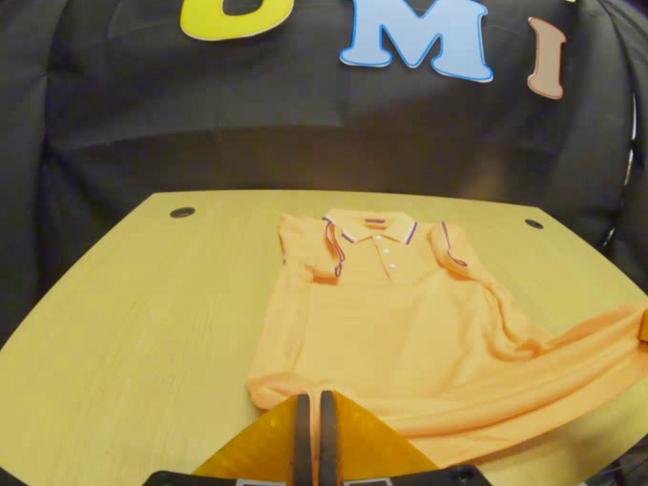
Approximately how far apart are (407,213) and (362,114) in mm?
299

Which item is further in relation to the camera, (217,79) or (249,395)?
(217,79)

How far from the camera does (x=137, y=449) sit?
0.17 m

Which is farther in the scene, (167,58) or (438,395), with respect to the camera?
(167,58)

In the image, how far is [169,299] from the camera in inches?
14.46

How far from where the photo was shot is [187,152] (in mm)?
714

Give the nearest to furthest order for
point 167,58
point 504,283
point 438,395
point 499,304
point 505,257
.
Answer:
1. point 438,395
2. point 499,304
3. point 504,283
4. point 505,257
5. point 167,58

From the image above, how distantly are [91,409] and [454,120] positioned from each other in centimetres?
93.3

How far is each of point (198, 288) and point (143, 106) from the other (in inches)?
25.00

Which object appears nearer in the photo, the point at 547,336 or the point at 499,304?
the point at 547,336

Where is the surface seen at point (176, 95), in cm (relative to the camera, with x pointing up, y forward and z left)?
(44.5, 63.9, 37.5)

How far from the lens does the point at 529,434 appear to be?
0.16m

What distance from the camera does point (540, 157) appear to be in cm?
72.1

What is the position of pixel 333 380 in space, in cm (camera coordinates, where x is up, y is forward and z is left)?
(-15.0, 26.7, -1.0)

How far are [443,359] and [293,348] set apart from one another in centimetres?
16.4

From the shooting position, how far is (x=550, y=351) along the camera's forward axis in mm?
267

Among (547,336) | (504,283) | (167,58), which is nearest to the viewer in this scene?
(547,336)

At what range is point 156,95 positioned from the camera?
63.2cm

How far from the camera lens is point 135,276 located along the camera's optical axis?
0.41 metres

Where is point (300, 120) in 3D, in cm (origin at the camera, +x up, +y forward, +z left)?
(34.1, 69.2, 5.6)

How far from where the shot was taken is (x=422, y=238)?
0.55 metres

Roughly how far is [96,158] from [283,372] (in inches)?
34.80

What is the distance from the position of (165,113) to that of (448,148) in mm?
747
